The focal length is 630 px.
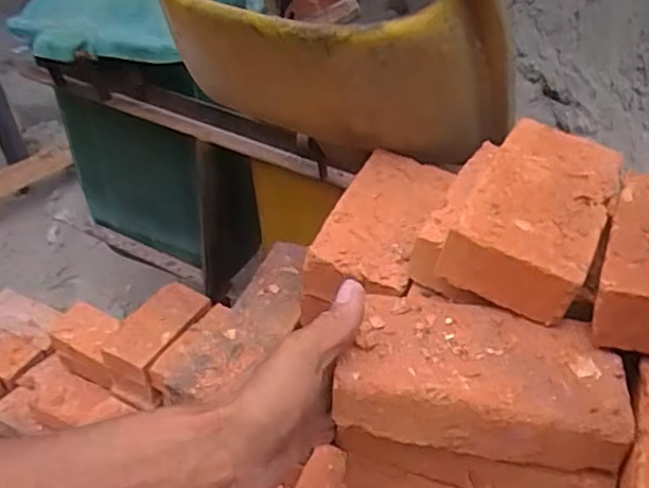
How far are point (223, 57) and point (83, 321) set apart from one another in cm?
59.1

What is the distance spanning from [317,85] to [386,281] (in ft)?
0.578

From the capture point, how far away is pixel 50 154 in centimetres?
147.2

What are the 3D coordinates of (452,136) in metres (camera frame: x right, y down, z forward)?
(0.118, -0.100, 0.585)

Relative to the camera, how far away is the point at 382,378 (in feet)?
1.140

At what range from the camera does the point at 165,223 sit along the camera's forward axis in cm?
105.2

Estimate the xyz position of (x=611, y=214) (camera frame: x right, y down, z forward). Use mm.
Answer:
(184, -19, 403)

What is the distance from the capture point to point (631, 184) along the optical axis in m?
0.429

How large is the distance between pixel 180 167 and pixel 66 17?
0.244m

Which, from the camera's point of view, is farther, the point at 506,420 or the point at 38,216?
the point at 38,216

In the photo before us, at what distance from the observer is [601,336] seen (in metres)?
0.357

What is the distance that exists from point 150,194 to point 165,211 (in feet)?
0.127

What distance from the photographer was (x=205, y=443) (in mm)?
314

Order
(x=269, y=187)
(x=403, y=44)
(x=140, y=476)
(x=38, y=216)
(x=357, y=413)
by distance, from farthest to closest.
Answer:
1. (x=38, y=216)
2. (x=269, y=187)
3. (x=403, y=44)
4. (x=357, y=413)
5. (x=140, y=476)

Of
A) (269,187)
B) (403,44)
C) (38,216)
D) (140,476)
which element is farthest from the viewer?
(38,216)

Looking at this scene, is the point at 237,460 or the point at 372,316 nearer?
the point at 237,460

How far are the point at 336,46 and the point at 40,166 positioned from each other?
1.230 metres

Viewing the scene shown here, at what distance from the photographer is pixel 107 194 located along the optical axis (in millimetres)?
1038

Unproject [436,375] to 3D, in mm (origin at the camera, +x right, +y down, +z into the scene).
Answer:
(62, 72, 348)

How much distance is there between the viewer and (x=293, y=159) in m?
0.847

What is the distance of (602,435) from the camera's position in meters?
0.324

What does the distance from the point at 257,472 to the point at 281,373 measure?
0.169ft

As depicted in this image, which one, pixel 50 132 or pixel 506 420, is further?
pixel 50 132
